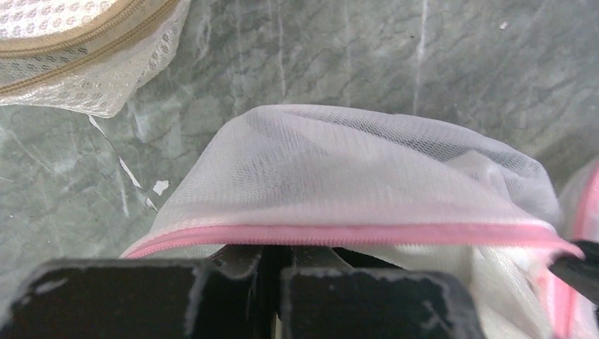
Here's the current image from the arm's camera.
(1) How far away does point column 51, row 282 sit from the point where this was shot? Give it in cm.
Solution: about 3.3 cm
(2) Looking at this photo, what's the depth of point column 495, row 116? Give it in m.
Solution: about 0.180 m
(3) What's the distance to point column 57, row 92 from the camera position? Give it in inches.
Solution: about 4.1 in
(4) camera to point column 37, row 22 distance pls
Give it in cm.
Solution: about 10.2 cm
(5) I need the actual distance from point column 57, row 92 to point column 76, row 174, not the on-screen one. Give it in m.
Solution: about 0.053 m
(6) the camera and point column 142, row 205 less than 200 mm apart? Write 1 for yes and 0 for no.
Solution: 1
